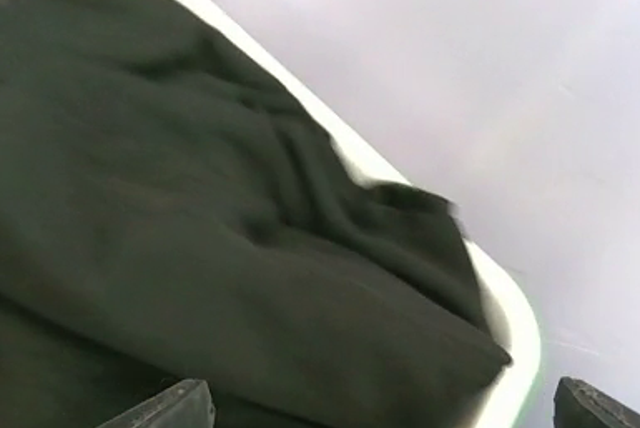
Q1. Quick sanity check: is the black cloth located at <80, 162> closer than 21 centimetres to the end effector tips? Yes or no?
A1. yes

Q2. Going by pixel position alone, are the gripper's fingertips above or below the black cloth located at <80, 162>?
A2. below

